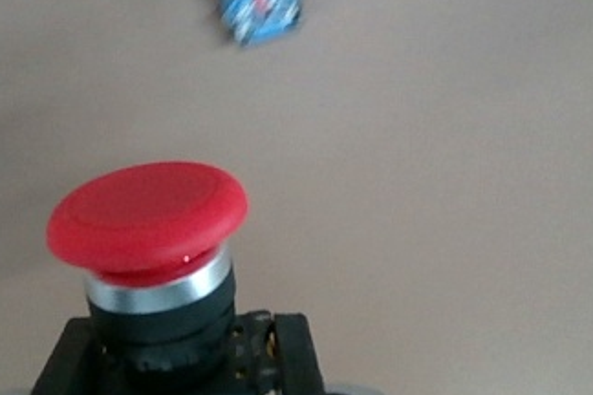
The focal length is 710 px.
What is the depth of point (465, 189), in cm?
40.4
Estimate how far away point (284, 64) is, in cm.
36.9
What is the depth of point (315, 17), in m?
0.363
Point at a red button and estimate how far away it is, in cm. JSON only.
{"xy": [145, 224], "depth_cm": 14.6}
